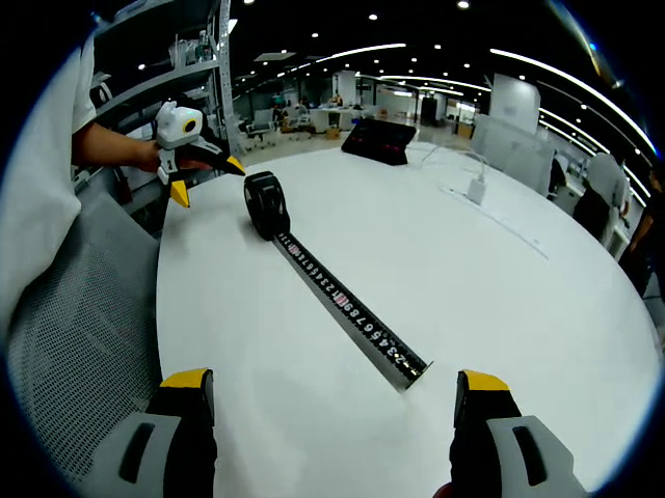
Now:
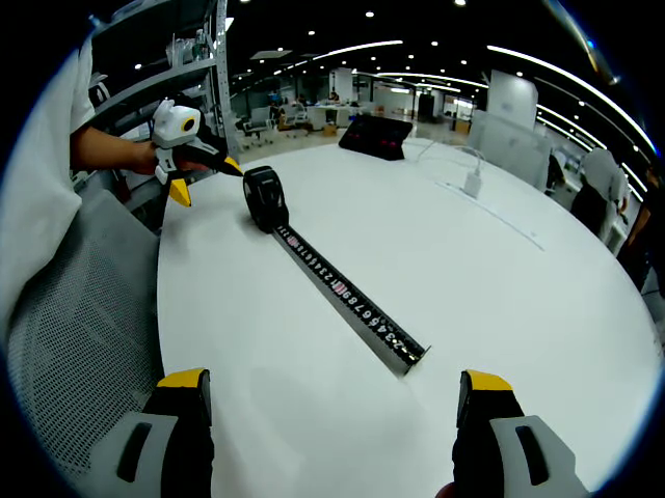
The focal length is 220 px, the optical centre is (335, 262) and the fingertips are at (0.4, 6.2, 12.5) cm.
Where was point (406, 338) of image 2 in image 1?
[408, 353]
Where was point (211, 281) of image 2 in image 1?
[210, 286]
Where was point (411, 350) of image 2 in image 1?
[413, 365]
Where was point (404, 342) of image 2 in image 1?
[406, 357]
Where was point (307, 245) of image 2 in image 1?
[308, 254]
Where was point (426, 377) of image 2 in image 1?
[427, 390]
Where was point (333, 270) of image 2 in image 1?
[334, 281]
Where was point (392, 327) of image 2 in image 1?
[394, 341]
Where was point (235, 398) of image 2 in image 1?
[235, 399]
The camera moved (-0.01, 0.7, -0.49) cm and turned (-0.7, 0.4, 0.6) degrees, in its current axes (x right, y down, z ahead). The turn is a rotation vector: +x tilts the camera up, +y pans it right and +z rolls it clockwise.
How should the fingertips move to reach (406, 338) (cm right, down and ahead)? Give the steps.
In image 1: (408, 353)
Lens distortion: too large to triangulate
Depth ≈ 16.6 cm
Right of the camera ≈ 5.8 cm
Down from the camera ≈ 6.2 cm
From the fingertips = (right, down, depth) - fingertips = (5.8, 6.2, 16.6) - (0.4, 6.2, 12.5) = (5.4, 0.0, 4.1) cm
Would closing now pinch that exact spot? no
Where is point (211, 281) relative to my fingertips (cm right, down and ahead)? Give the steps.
In image 1: (210, 286)
Lens distortion: too large to triangulate
Depth ≈ 22.6 cm
Right of the camera ≈ -14.4 cm
Down from the camera ≈ 2.2 cm
From the fingertips = (right, down, depth) - fingertips = (-14.4, 2.2, 22.6) - (0.4, 6.2, 12.5) = (-14.8, -4.0, 10.1) cm
Would closing now pinch that exact spot? no
